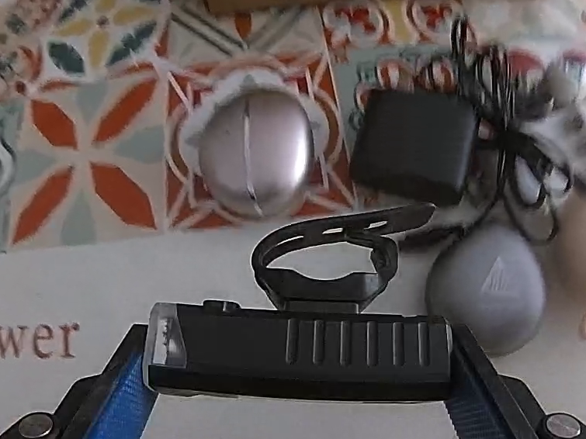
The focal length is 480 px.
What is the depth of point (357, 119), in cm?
23.6
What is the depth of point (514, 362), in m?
0.189
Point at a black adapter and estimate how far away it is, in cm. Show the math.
Pixel: (417, 139)
Opposite edges: (359, 132), (471, 156)
Size in the image = sqrt((471 - 359)^2 + (156 - 132)^2) = 115 px
Actual size: about 5.0 cm
Depth = focal length * actual size / size in the image = 480 * 5.0 / 115 = 20.9 cm
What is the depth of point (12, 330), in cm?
19.8
